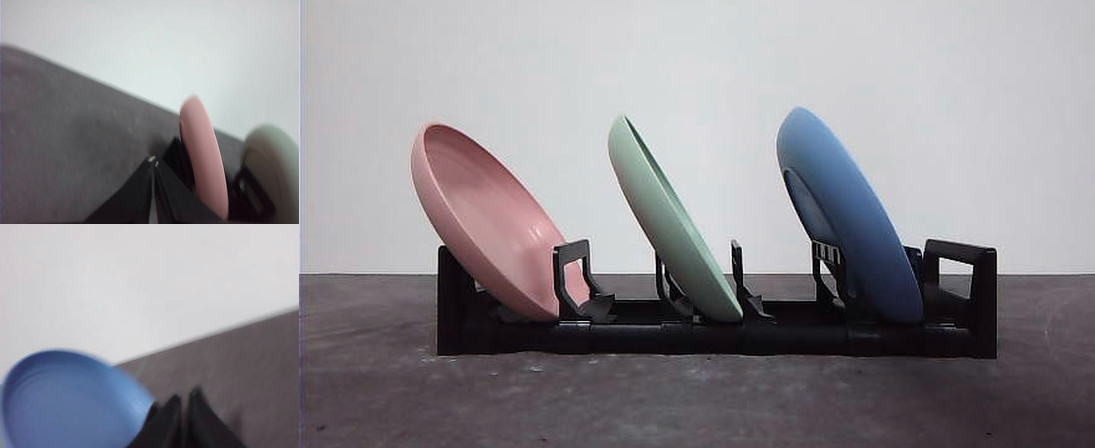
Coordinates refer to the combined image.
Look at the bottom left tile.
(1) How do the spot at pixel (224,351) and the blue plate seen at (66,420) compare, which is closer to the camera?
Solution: The blue plate seen at (66,420).
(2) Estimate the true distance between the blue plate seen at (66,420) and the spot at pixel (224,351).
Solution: Around 35.7 cm.
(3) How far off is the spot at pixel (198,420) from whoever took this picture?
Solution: Around 9.9 cm.
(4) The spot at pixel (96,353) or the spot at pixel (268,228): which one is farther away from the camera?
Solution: The spot at pixel (96,353).
